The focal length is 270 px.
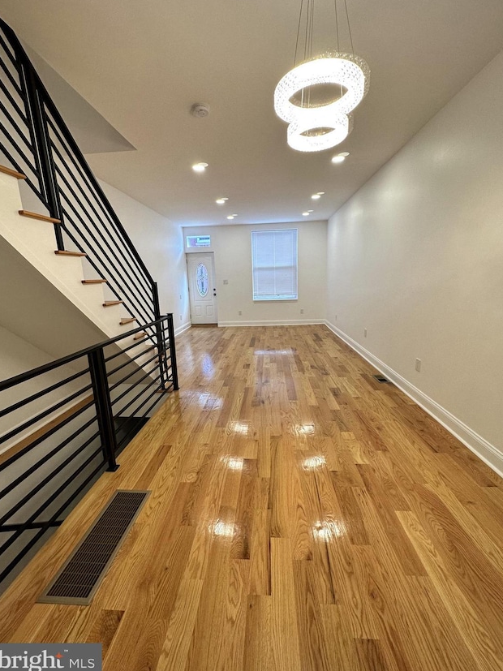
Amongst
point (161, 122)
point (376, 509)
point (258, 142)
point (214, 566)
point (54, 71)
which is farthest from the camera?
point (258, 142)

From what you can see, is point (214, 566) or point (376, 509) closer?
point (214, 566)

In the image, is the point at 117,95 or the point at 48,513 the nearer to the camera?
the point at 117,95

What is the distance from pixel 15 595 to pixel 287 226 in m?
7.43

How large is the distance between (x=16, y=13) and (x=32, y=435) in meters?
3.35

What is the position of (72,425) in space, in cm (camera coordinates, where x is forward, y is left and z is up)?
(343, 233, -117)

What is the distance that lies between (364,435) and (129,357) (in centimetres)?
247

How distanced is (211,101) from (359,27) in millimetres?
1108

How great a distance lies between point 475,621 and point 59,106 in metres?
4.13

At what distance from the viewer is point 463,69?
6.17 feet

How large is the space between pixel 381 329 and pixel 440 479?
7.57 ft

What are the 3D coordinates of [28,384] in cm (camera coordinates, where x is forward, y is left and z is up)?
(291, 246, -54)

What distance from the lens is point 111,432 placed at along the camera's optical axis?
1.91 m

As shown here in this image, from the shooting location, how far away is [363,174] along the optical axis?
384cm

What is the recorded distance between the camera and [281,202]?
509 cm

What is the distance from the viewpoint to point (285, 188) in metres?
4.29

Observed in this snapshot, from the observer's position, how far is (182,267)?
23.7 ft

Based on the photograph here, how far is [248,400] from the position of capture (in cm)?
300

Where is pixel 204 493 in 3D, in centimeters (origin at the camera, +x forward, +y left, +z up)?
(169, 30, -101)

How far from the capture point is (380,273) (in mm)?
3735

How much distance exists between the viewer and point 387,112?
2348 mm

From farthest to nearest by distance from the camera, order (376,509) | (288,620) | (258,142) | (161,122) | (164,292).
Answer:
(164,292)
(258,142)
(161,122)
(376,509)
(288,620)

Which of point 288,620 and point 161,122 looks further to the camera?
point 161,122
